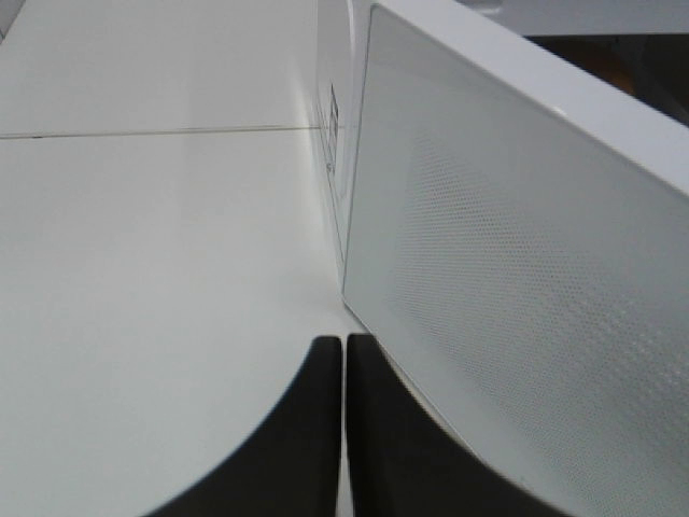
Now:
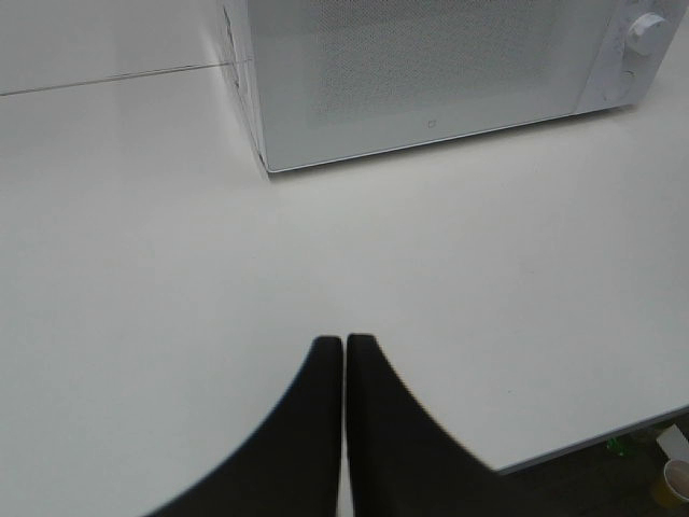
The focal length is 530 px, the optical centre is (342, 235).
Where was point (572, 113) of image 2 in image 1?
out of view
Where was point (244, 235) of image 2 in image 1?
hidden
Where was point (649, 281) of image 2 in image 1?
out of view
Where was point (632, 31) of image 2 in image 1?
out of view
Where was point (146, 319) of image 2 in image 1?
out of view
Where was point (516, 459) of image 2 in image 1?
out of view
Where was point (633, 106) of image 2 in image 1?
out of view
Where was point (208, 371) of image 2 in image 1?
out of view
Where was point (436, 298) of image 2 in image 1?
out of view
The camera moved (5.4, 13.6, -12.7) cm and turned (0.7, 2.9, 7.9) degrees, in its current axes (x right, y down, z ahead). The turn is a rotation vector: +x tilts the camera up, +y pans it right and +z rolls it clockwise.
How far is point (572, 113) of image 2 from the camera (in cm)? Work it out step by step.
Same point in image 1: out of view, so can't triangulate
Estimated depth ≈ 57.8 cm
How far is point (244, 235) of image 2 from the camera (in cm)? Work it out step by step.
Same point in image 1: hidden, so can't triangulate
Estimated depth ≈ 47.1 cm
